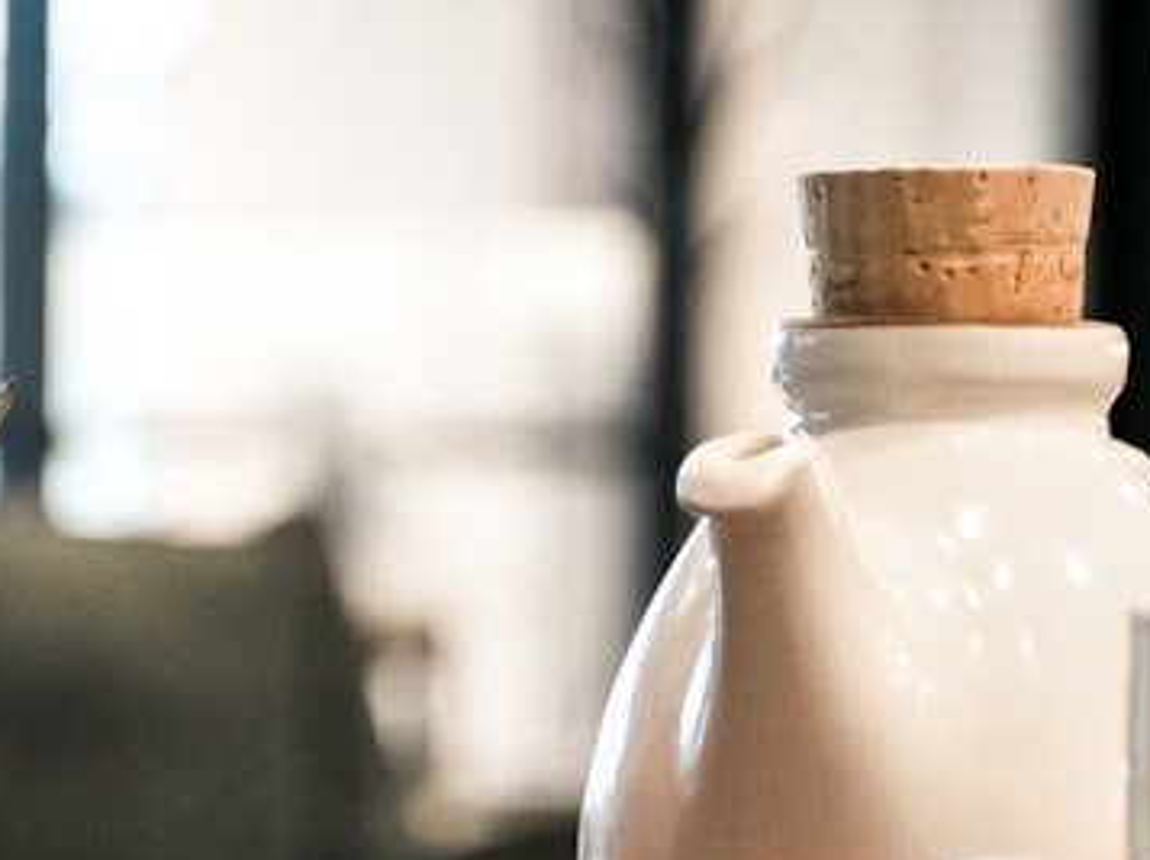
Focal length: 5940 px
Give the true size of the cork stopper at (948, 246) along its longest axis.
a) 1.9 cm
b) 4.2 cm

b)

